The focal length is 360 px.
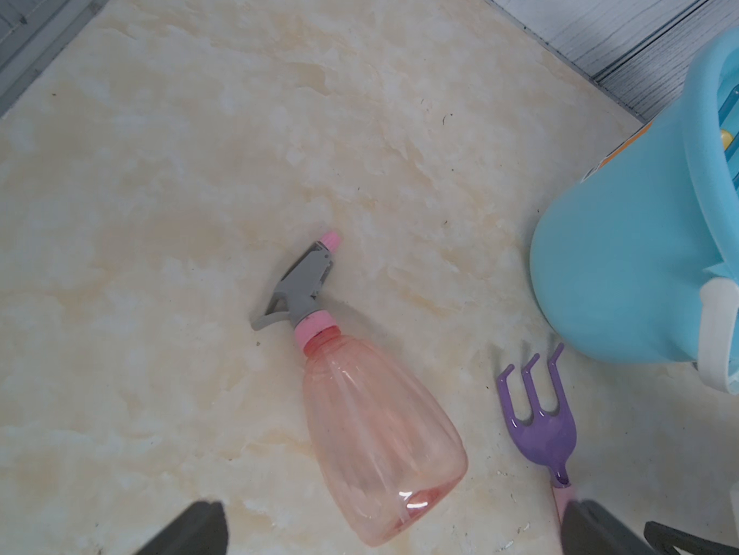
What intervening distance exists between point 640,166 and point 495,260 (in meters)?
0.14

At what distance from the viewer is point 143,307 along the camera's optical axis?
25.2 cm

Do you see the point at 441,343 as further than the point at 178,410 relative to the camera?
Yes

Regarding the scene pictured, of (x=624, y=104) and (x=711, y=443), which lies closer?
(x=711, y=443)

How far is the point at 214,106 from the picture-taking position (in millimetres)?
307

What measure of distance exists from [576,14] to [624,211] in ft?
1.06

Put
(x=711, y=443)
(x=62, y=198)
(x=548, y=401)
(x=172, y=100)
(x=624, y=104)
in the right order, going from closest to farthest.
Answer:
(x=62, y=198), (x=172, y=100), (x=548, y=401), (x=711, y=443), (x=624, y=104)

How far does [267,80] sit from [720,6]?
0.48 meters

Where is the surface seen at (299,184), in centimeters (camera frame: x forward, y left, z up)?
(31.1, 5.7, 7.1)

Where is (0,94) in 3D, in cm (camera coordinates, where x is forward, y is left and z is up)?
(26.6, 25.1, 11.6)

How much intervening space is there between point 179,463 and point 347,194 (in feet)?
0.74

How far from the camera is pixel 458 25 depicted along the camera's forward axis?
42.0cm

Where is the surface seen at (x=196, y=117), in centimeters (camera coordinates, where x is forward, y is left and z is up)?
(30.0, 13.6, 11.7)

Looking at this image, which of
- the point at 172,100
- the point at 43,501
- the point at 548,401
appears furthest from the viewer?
the point at 548,401

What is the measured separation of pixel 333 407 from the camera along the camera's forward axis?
211 mm

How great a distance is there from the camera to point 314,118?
1.090ft

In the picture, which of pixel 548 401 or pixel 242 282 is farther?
pixel 548 401

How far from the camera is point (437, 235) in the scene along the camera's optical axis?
0.34 m

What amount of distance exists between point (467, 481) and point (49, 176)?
1.206ft

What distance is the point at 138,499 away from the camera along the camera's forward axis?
8.71 inches

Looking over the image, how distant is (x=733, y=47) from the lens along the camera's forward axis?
0.22 m

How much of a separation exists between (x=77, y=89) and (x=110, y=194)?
0.259 feet

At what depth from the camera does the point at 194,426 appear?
24.1 centimetres
